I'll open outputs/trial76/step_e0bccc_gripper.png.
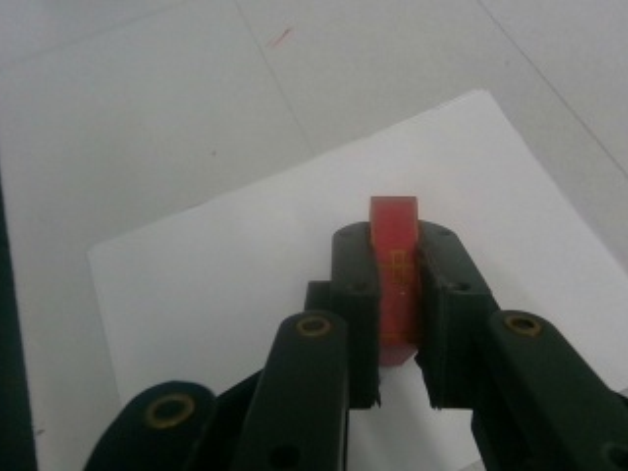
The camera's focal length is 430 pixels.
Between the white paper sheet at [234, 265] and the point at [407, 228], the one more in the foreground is the point at [407, 228].
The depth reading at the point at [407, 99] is 156 millimetres.
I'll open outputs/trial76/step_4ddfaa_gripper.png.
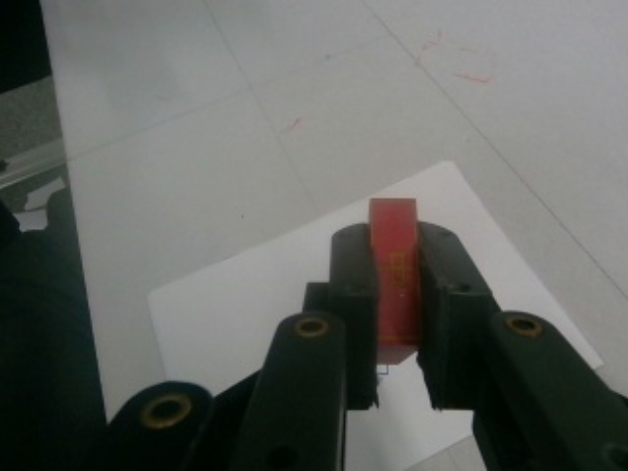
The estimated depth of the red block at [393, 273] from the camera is 92 millimetres.
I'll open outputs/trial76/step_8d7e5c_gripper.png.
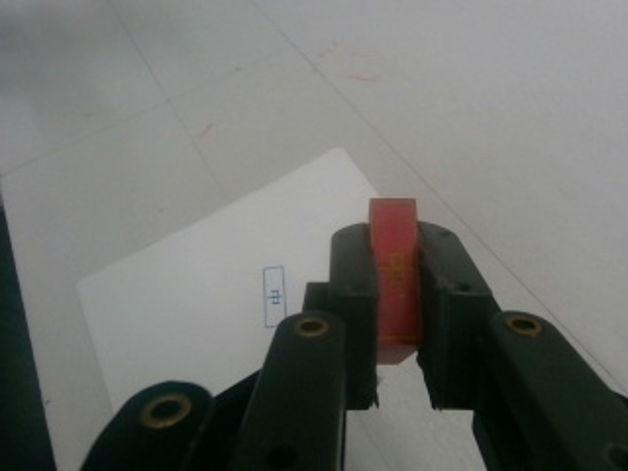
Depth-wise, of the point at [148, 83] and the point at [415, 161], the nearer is the point at [415, 161].
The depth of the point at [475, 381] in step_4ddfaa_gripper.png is 74 millimetres.
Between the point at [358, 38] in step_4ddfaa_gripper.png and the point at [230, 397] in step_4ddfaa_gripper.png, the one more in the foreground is the point at [230, 397] in step_4ddfaa_gripper.png.
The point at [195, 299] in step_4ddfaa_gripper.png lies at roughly 186 millimetres from the camera.
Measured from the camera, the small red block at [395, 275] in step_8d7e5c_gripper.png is 92 millimetres away.
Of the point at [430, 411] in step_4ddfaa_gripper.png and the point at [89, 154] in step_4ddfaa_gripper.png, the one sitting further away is the point at [89, 154] in step_4ddfaa_gripper.png.
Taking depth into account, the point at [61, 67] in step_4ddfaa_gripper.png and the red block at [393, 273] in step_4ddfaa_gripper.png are 281 millimetres apart.
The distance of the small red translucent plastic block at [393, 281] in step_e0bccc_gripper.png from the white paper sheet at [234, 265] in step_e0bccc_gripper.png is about 64 millimetres.
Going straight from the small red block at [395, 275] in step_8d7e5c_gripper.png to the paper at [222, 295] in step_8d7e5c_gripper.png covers 126 millimetres.
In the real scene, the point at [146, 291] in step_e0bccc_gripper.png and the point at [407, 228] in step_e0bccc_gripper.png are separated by 88 millimetres, point to point.
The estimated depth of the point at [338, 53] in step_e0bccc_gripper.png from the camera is 169 millimetres.
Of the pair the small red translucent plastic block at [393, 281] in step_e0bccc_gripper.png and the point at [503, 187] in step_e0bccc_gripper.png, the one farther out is the point at [503, 187] in step_e0bccc_gripper.png.
